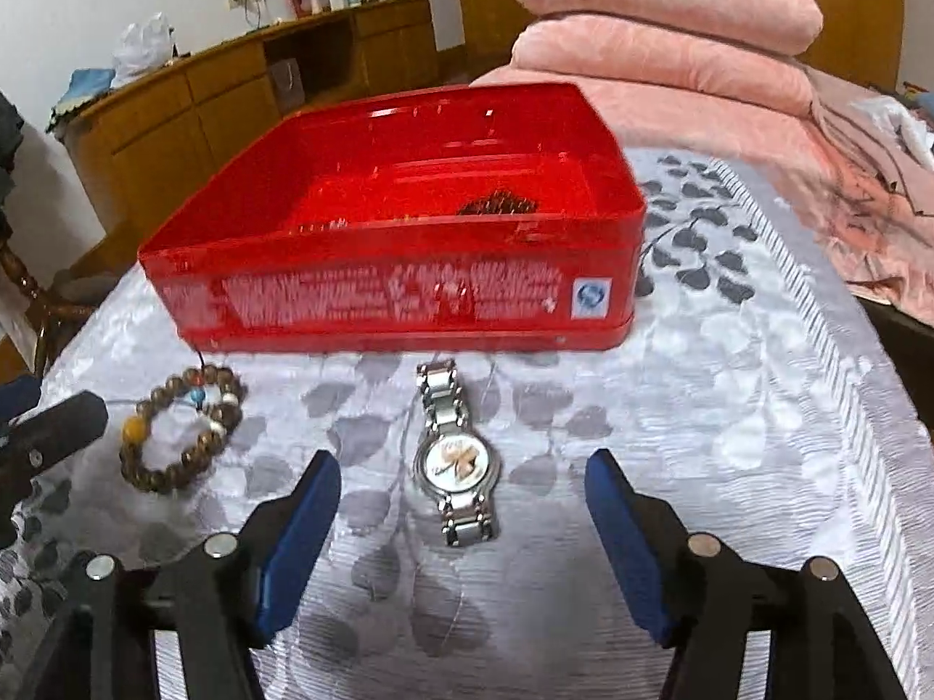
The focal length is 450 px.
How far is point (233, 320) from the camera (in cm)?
20.3
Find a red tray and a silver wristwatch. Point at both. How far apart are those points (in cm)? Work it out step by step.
Red tray: at (331, 237), depth ~ 16.4 cm
Silver wristwatch: at (456, 463), depth ~ 15.7 cm
Offset in the image plane ~ 9.7 cm
Depth offset = 16.4 - 15.7 = 0.7 cm
Total distance = sqrt(offset in the image plane**2 + depth offset**2) = sqrt(9.7**2 + 0.7**2) = 9.7 cm
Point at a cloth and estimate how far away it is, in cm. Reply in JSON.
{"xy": [580, 43], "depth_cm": 69.4}
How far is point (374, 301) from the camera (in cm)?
18.6
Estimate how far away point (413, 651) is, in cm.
11.7
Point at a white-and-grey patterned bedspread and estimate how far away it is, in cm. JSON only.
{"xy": [492, 676], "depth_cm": 10.9}
